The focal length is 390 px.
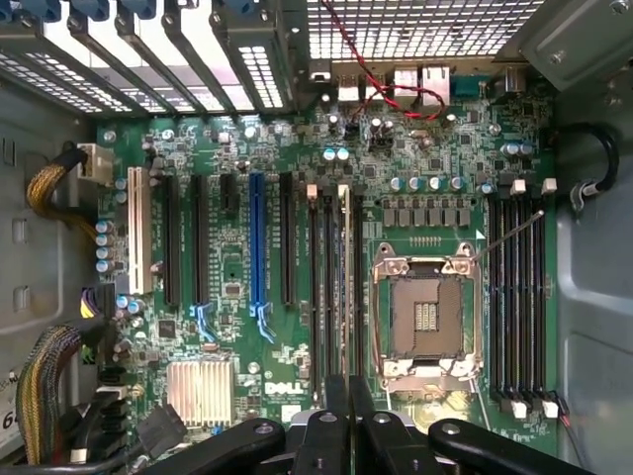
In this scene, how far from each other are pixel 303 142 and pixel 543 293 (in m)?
0.20

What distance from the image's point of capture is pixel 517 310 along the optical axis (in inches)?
10.58

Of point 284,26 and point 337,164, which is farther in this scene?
point 337,164

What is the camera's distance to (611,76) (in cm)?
19.7

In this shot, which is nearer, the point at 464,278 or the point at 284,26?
the point at 284,26

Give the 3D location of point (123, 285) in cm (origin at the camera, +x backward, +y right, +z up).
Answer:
(-27.3, -13.6, -3.1)

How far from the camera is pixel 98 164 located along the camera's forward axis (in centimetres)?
25.5

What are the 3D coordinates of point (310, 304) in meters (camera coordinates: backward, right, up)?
(-0.271, -0.004, -0.043)

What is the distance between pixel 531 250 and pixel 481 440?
214 millimetres

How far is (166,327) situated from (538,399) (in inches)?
10.14

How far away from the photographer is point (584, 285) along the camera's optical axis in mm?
248

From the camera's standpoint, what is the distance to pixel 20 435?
216mm

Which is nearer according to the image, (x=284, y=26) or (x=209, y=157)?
(x=284, y=26)

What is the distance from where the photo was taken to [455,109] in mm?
270

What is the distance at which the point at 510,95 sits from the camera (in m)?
0.25

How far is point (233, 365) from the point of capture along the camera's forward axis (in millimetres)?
275

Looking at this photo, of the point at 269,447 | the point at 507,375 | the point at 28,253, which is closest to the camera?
the point at 269,447

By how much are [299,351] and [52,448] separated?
149 millimetres

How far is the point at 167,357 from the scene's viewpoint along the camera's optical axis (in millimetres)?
276

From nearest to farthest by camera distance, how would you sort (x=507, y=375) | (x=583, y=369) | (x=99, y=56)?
(x=99, y=56) → (x=583, y=369) → (x=507, y=375)

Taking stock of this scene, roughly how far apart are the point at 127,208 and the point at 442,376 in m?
0.25

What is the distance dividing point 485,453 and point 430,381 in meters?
0.19

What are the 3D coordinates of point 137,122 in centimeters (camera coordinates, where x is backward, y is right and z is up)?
(-27.6, -12.7, 8.5)
